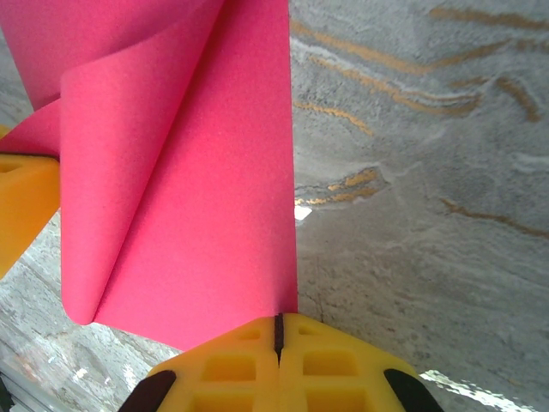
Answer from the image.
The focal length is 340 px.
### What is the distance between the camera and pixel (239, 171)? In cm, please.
8.0 cm

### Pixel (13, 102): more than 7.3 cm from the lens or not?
yes

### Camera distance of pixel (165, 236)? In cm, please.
10.2 cm

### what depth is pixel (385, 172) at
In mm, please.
65 mm

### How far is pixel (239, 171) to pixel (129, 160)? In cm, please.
2.9 cm

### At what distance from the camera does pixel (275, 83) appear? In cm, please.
6.8 cm

